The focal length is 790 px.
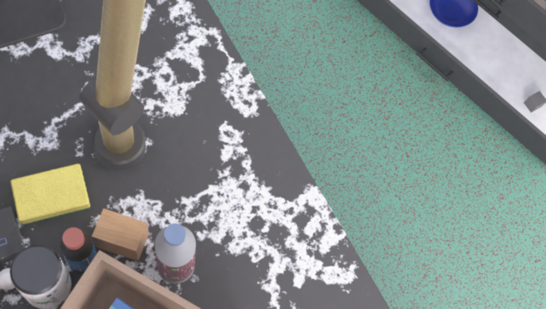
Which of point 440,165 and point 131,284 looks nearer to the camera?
point 131,284

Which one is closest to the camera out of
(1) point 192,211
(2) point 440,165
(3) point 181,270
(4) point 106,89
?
(4) point 106,89

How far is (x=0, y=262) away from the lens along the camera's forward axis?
124.2 cm

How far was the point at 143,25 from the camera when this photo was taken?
1.44 meters

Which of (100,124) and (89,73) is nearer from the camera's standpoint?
(100,124)

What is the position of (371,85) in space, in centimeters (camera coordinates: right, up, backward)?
(28.5, 19.9, -230.4)

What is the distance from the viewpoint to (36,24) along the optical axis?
55.34 inches

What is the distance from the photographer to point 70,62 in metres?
1.40

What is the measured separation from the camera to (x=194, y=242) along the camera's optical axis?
116.4 centimetres

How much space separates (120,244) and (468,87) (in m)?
1.36

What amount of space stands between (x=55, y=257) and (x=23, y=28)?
464 mm

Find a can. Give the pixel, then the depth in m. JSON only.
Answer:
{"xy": [40, 276], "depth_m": 1.143}

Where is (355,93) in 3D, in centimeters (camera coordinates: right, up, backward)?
(23.7, 17.7, -229.0)

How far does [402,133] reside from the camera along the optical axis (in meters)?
2.26

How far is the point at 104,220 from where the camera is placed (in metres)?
1.23

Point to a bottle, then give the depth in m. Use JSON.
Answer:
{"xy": [78, 249], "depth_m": 1.166}

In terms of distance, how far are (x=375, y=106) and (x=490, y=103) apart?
322 millimetres

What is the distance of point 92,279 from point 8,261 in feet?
0.58

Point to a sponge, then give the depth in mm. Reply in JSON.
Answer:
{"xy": [50, 194], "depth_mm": 1275}

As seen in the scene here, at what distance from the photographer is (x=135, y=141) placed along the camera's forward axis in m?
1.32
